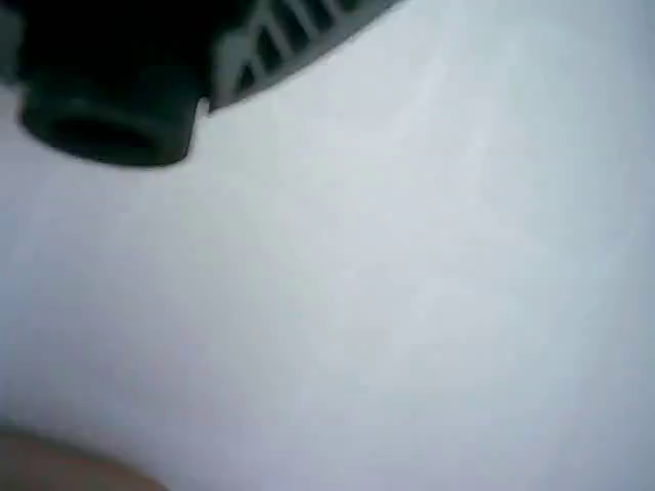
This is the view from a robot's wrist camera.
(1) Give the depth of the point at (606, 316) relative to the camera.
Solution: Roughly 20.8 cm from the viewpoint.
